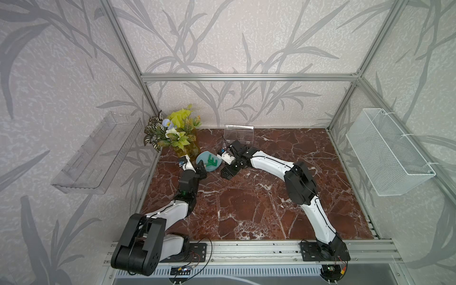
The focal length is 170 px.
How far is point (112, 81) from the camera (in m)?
0.78
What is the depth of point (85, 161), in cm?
64.8
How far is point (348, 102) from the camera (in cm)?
107.6
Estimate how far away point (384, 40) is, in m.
0.81
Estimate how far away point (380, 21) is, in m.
0.78
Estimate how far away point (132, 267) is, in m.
0.41
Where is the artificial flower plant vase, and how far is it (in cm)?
(177, 130), 90.8 cm
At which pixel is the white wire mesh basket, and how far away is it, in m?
(399, 170), 0.604 m
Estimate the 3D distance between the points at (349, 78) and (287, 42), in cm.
41.1
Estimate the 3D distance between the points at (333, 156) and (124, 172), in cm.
117.2
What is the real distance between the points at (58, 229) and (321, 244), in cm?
89.8
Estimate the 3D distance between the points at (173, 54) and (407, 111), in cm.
108.5
